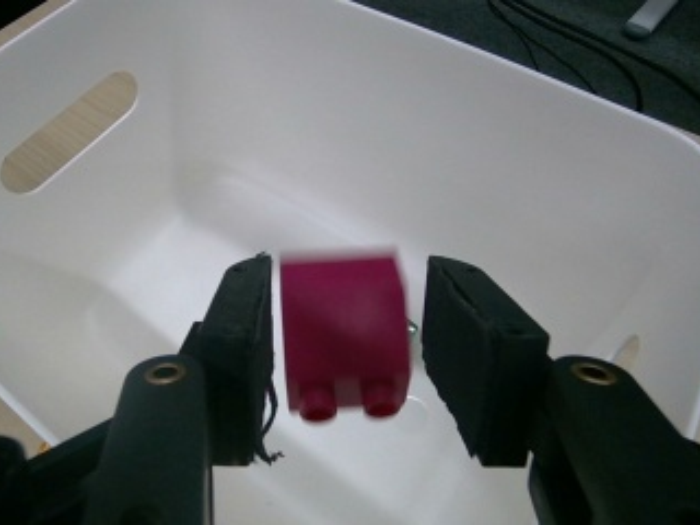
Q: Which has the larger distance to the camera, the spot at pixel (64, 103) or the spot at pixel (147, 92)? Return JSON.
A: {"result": "spot at pixel (147, 92)"}
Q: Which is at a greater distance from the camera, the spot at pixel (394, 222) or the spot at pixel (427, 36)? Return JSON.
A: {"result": "spot at pixel (394, 222)"}
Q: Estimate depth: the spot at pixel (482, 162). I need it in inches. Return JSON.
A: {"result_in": 8.6}
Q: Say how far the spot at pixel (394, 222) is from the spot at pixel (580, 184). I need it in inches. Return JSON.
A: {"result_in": 4.4}
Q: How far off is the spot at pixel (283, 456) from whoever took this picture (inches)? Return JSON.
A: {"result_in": 9.5}
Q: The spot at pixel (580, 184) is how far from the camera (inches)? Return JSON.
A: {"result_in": 7.8}
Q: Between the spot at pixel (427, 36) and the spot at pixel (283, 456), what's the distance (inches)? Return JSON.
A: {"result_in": 8.1}
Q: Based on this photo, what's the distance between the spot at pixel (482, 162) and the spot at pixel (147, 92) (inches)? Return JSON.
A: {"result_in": 7.0}
